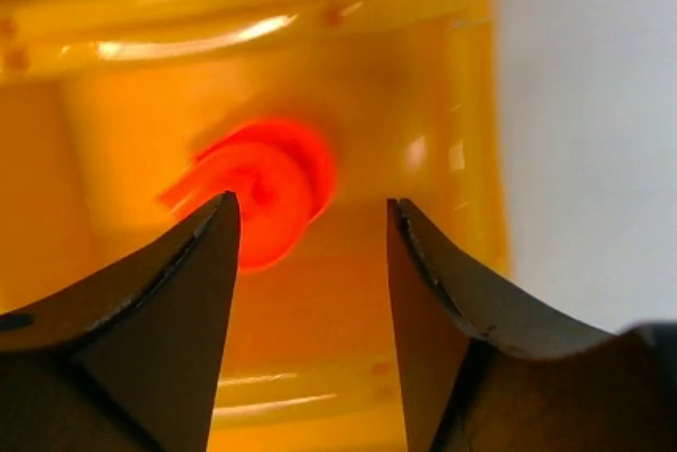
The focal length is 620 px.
- Turning the picture 90 degrees anticlockwise into portrait, which half would hold the tray @ [465, 5], the bottom or top?
(A) bottom (B) top
- B
- If a crop mistakenly cut the part of the tray @ [465, 5] out of the photo, which half was kept, right or left?
(A) right (B) left
- B
